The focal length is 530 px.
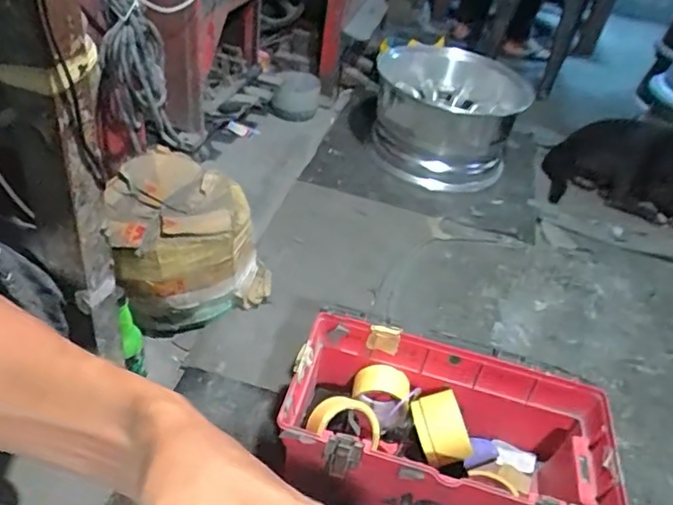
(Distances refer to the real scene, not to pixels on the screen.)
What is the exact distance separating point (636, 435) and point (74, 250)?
89.4 cm

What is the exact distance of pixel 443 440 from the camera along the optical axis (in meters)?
0.721

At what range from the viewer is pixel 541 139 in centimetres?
167.1

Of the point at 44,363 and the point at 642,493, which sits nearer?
the point at 44,363

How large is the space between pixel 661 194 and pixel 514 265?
488mm

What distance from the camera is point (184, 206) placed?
0.899 m

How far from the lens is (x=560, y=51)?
84.87 inches

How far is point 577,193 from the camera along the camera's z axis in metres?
1.413

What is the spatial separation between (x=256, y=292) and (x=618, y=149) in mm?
1021

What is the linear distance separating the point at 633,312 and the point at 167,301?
0.930m

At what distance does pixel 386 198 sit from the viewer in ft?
4.485

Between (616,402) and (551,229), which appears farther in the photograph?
(551,229)

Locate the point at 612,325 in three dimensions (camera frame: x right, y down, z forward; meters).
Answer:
(0.559, 0.147, 1.073)

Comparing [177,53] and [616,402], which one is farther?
[177,53]

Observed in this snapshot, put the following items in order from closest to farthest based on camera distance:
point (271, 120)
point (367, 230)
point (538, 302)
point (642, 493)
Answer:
1. point (642, 493)
2. point (538, 302)
3. point (367, 230)
4. point (271, 120)

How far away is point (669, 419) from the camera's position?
931 millimetres

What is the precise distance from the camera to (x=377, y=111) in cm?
150.2

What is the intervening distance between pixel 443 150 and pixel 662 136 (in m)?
0.573

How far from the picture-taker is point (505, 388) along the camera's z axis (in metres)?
0.766

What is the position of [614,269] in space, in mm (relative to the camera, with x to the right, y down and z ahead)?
(635, 38, 1210)

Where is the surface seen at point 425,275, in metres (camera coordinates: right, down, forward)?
(0.186, 0.048, 1.110)

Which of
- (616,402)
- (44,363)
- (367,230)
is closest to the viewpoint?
(44,363)

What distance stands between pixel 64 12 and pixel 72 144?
0.375 ft
